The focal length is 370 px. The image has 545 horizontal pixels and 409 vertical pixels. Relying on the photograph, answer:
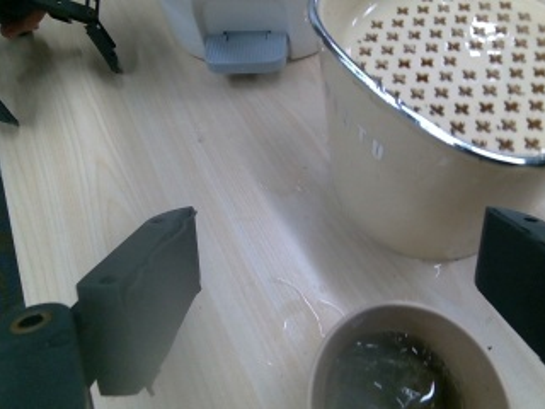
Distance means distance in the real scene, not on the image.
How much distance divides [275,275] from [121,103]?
212 millimetres

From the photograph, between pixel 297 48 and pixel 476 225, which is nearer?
pixel 476 225

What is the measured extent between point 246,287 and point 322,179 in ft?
0.31

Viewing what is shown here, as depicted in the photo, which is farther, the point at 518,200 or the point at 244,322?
the point at 244,322

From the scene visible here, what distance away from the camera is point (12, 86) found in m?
0.36

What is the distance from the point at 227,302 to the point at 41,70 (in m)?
0.30

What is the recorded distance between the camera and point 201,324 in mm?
235

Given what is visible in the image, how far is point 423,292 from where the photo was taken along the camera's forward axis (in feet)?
0.74

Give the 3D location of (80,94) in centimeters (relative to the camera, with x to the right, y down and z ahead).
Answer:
(-17.2, -9.9, 34.8)

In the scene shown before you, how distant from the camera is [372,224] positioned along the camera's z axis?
0.23 meters

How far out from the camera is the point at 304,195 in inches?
10.60

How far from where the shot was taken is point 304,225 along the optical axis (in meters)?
0.26

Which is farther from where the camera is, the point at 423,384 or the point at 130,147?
the point at 130,147

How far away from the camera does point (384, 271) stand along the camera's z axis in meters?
0.23

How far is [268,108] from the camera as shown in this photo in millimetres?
313

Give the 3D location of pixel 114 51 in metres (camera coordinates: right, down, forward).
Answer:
(-0.139, -0.135, 0.339)

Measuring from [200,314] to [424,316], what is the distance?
143mm
